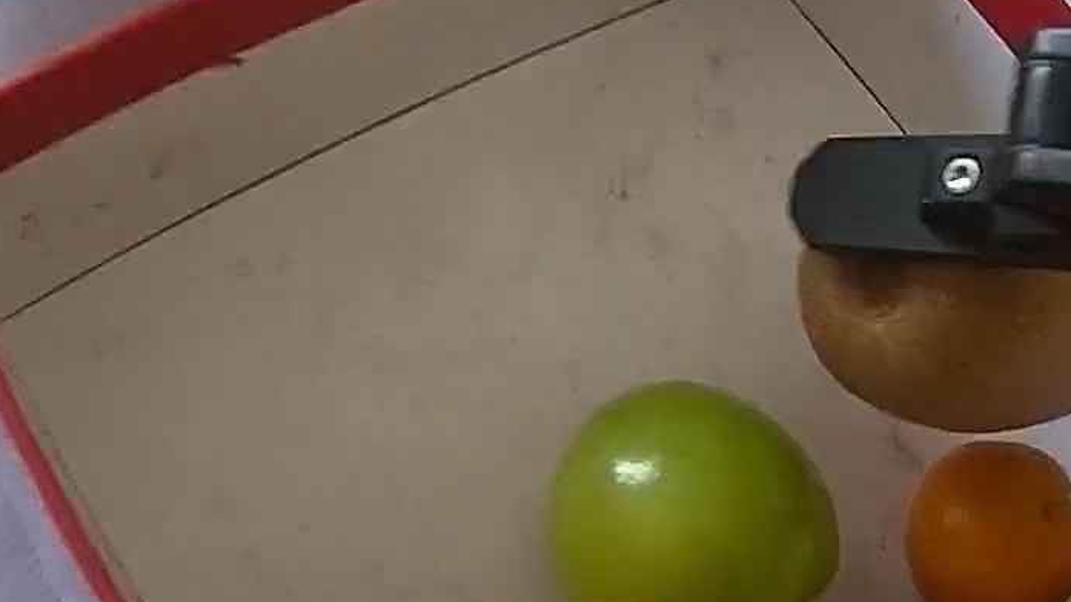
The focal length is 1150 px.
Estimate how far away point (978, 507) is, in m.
0.216
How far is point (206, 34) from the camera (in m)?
0.177
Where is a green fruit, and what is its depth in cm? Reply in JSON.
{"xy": [686, 510], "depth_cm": 18.1}
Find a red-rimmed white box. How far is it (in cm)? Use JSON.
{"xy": [294, 267], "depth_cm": 22.5}
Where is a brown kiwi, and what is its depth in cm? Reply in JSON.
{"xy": [942, 344], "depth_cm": 16.5}
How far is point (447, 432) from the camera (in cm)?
22.2
